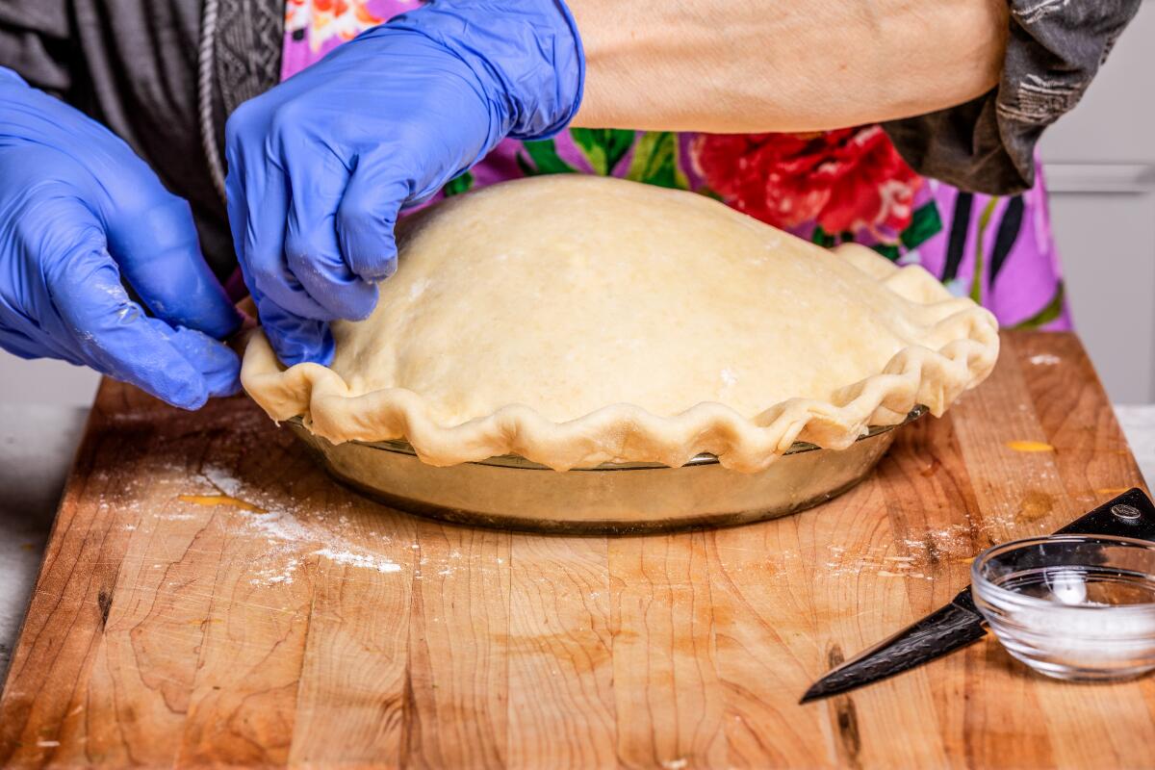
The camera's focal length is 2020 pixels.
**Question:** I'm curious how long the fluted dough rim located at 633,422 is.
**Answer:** The maximum extent of the fluted dough rim located at 633,422 is roughly 9.2 inches.

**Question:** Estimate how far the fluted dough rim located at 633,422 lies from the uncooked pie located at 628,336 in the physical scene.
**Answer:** Going straight from the uncooked pie located at 628,336 to the fluted dough rim located at 633,422 covers 1.5 inches.

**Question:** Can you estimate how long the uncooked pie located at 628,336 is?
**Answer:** The longest visible dimension of the uncooked pie located at 628,336 is 10.0 inches.

